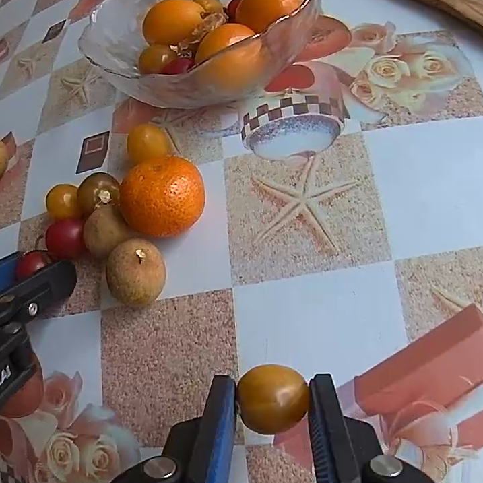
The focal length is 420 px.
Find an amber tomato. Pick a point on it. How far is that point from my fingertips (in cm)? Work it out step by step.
Where the fingertips would meet: pixel (272, 399), depth ≈ 12.9 cm
Amber tomato: pixel (273, 399), depth ≈ 11.3 cm
Ahead = object depth − fingertip depth = 11.3 − 12.9 = -1.6 cm
Right of the fingertips ≈ 0.0 cm
Down from the fingertips ≈ -0.4 cm
Distance = √(ahead² + right² + down²) = √((-1.6)² + 0.0² + (-0.4)²) = 1.6 cm
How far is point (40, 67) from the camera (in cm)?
26.0
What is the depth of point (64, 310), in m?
0.190
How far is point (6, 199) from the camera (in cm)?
22.5
